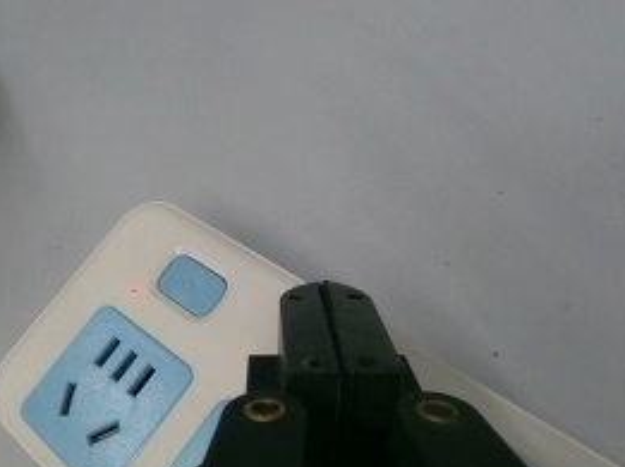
Input: To grasp the blue button, what opening width is needed? Tell me briefly.
Output: To fit around the blue button, the fingers should spread 0.5 inches.
Input: What's the range from the camera to the blue button? Tell me briefly.
Output: The z-distance from the camera to the blue button is 5.0 inches.
